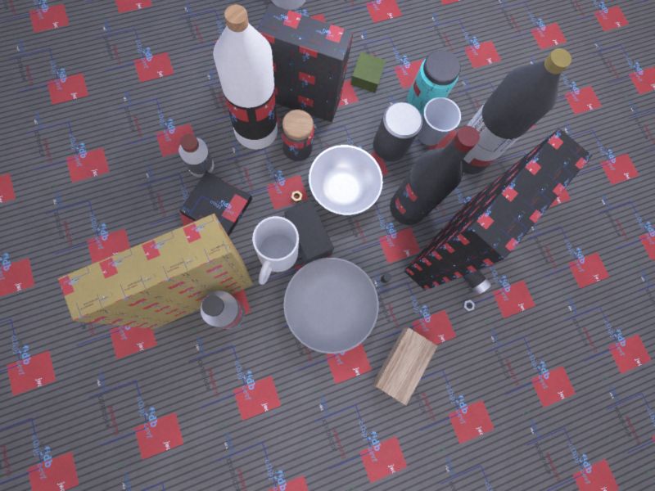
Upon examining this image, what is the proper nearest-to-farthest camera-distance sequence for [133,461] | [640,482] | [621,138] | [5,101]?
1. [133,461]
2. [640,482]
3. [5,101]
4. [621,138]

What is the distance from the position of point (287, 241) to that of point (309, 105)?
0.920 ft

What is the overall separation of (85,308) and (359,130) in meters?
0.616

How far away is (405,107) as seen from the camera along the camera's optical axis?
0.774 meters

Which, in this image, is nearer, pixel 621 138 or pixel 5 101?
pixel 5 101

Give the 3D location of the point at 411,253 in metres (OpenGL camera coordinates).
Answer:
(0.166, -0.015, -0.826)

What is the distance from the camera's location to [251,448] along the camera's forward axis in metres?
0.723

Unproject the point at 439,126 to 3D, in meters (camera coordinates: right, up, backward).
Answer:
(0.237, 0.252, -0.884)

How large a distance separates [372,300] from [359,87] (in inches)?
18.20

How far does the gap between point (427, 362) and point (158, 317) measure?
18.41 inches

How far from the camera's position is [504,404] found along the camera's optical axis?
30.46 inches

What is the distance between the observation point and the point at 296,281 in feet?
2.521

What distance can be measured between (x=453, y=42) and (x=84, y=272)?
34.76 inches

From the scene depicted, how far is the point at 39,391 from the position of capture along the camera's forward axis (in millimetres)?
716

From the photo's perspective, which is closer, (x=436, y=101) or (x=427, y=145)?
(x=436, y=101)

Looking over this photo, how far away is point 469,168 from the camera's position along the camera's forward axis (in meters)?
0.851

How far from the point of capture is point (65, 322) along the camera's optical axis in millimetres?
745

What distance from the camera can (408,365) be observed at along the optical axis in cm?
74.2

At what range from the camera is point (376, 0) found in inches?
37.66

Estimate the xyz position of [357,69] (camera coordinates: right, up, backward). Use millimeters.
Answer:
(63, 368, -875)

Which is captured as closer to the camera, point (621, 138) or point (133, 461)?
point (133, 461)

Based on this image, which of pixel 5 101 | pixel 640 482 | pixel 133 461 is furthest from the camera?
pixel 5 101

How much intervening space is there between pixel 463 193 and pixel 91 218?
0.736 meters
